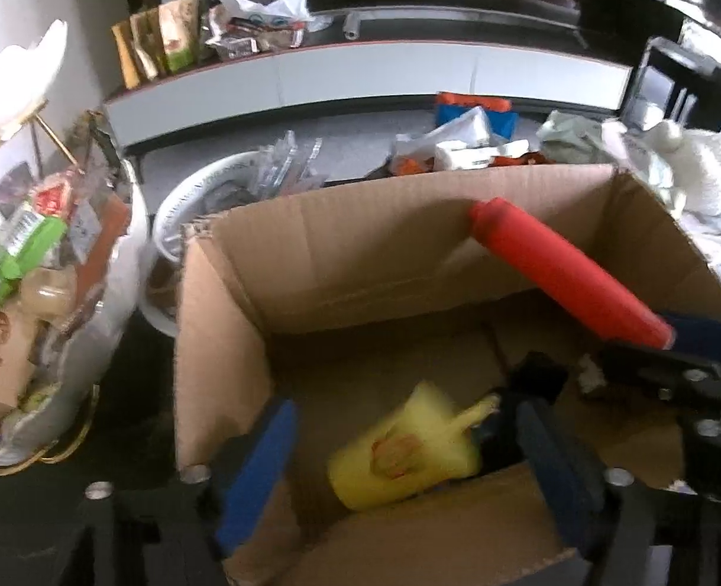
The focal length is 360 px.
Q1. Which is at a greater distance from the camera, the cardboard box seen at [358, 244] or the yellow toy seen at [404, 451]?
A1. The cardboard box

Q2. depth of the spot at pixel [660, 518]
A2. 4.7 centimeters

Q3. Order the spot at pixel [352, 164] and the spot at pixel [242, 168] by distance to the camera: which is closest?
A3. The spot at pixel [242, 168]

